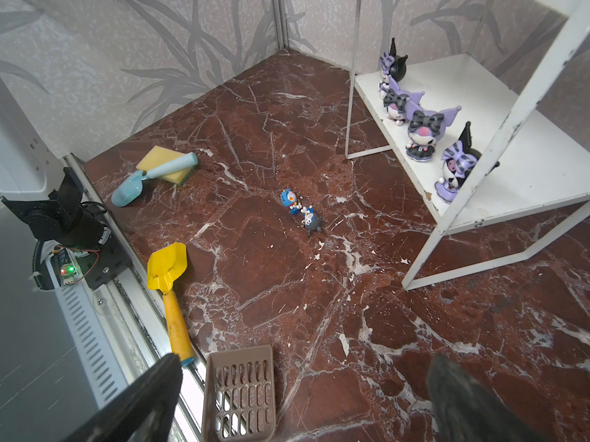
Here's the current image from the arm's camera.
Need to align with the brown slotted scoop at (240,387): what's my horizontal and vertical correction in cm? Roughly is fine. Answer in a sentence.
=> To point right at the brown slotted scoop at (240,387), I need to shift 8 cm to the left and 24 cm down.
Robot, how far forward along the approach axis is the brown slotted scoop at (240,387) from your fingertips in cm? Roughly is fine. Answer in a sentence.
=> Depth-wise, along the approach, the brown slotted scoop at (240,387) lies in front of the fingers by 14 cm.
